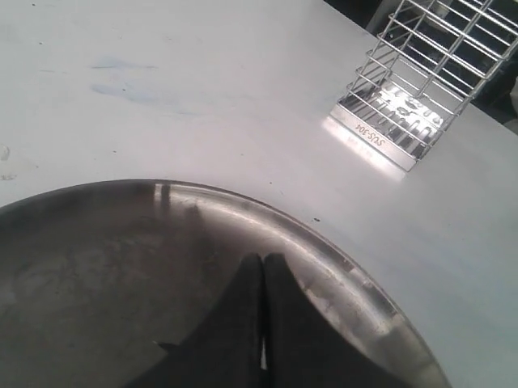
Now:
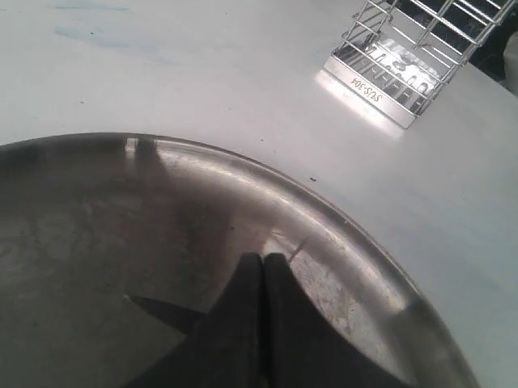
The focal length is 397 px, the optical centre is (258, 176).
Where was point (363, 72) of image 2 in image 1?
[366, 118]
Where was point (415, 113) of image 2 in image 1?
[416, 157]
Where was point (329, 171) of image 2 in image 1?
[332, 212]
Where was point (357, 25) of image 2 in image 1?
[360, 77]
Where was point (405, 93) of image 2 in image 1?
[408, 137]
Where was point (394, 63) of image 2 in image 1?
[399, 108]
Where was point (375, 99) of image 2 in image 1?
[379, 144]
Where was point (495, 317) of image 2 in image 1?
[488, 353]
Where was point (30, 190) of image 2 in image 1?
[70, 229]
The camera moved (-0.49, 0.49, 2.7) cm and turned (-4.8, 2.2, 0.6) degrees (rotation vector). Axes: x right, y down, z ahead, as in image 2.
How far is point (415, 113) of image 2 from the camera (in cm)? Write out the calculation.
In image 1: (416, 157)
Lens distortion: small
Without the rotation = (416, 157) rotated by (4.8, -2.2, -0.6) degrees = (399, 122)
Disparity in x = 399 − 415 = -16 px
Pixels from centre = 399 − 258 = 141 px
Depth = (focal length × move right − pixels from centre × move ahead) ÷ disparity = (397 × (-0.49) − 141 × 2.7) ÷ (-16) = (-194.53 − 380.7) ÷ (-16) = -575.23 ÷ (-16) = 36.0 cm
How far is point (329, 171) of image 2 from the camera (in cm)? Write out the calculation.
In image 1: (332, 212)
Lens distortion: small
Without the rotation = (332, 212) rotated by (4.8, -2.2, -0.6) degrees = (316, 178)
Disparity in x = 316 − 329 = -13 px
Pixels from centre = 316 − 258 = 58 px
Depth = (focal length × move right − pixels from centre × move ahead) ÷ disparity = (397 × (-0.49) − 58 × 2.7) ÷ (-13) = (-194.53 − 156.6) ÷ (-13) = -351.13 ÷ (-13) = 27.0 cm
